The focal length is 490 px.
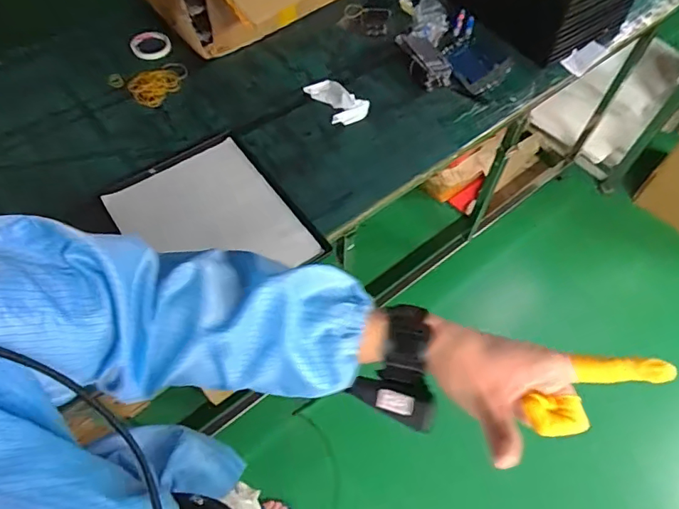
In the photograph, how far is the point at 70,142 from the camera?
3.504 feet

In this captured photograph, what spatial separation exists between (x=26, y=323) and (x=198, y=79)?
0.942 m

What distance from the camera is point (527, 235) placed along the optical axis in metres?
1.935

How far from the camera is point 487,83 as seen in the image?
1.150m

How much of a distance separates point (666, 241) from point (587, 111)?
1.886 feet

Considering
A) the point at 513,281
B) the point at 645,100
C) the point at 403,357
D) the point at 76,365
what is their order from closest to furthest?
1. the point at 76,365
2. the point at 403,357
3. the point at 645,100
4. the point at 513,281

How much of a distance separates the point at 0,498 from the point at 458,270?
1852 millimetres

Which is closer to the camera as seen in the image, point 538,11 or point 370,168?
point 370,168

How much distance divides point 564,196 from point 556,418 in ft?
5.764

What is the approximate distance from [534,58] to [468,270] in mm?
949

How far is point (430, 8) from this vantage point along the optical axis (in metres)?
1.235

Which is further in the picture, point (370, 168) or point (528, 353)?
point (370, 168)

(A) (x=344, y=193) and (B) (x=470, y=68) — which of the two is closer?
(A) (x=344, y=193)

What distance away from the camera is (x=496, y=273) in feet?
6.375

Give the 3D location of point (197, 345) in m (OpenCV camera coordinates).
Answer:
(-0.109, 0.070, 0.380)

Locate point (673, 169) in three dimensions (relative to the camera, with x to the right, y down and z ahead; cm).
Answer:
(118.3, -30.2, 172.0)

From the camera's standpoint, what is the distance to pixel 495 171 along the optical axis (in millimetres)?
1400

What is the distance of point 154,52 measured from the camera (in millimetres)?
1199

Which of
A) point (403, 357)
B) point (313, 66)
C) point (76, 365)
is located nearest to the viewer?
point (76, 365)

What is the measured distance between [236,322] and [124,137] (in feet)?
2.864

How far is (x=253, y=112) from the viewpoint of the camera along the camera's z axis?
43.25 inches

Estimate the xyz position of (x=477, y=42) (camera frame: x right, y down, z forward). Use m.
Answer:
(0.346, -0.529, 1.222)

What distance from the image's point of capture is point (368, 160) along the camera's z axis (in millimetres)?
1046
